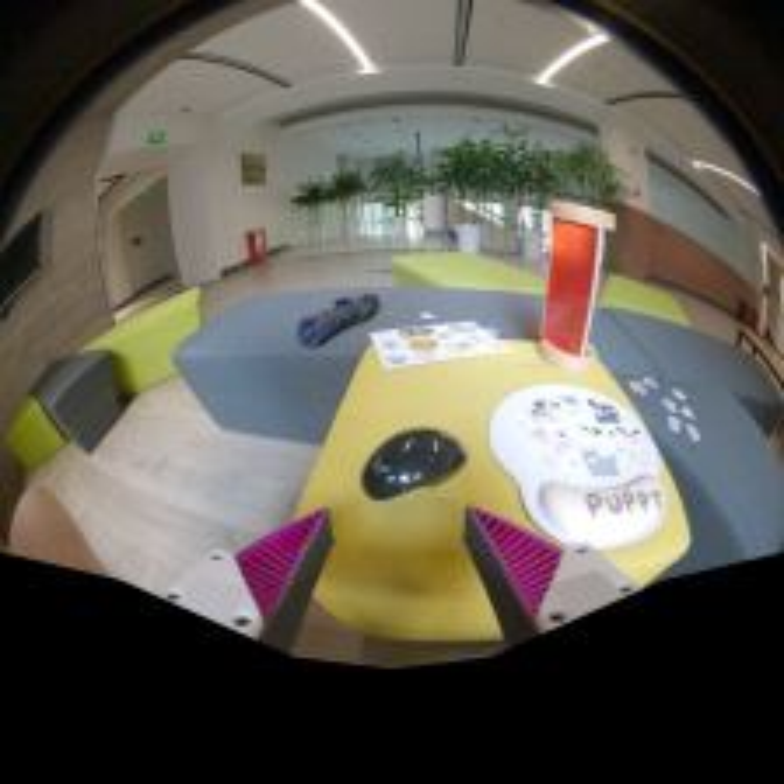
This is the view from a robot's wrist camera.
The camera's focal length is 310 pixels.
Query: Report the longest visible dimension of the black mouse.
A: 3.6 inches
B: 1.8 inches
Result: A
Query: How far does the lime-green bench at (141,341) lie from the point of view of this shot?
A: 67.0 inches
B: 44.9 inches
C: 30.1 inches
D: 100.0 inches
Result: B
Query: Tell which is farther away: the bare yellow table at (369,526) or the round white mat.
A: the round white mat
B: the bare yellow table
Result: A
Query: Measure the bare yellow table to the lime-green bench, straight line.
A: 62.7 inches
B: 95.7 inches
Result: A
